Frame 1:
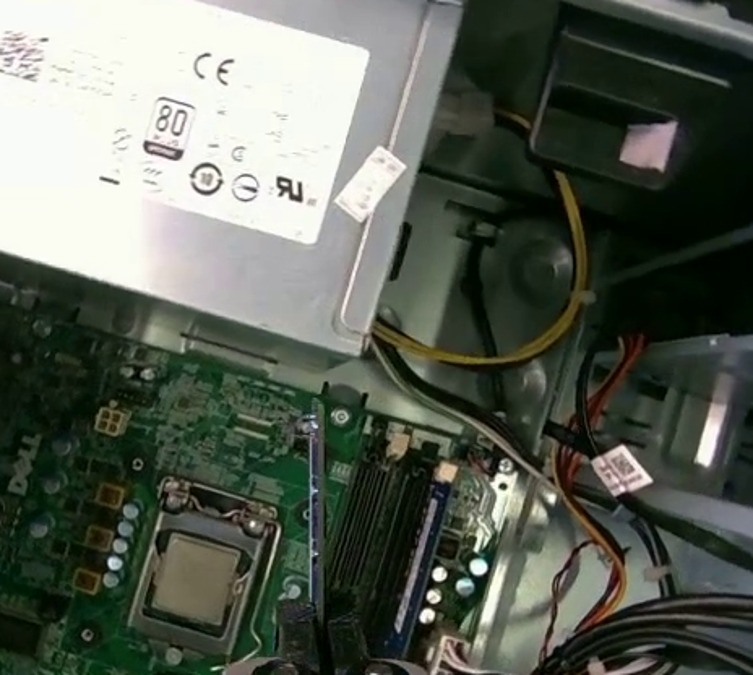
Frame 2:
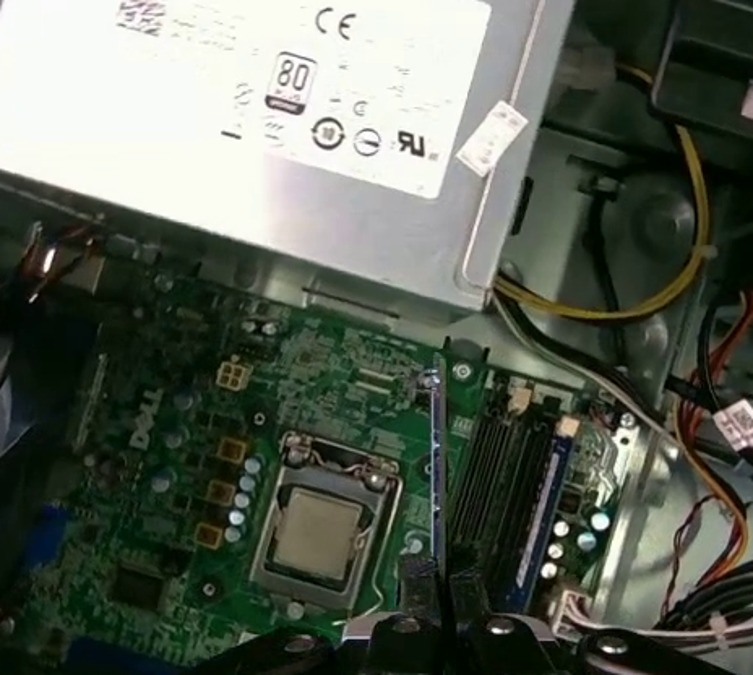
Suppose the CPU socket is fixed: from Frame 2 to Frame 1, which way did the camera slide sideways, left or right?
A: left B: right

B

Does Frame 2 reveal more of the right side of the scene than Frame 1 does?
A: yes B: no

B

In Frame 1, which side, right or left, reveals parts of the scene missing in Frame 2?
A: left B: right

B

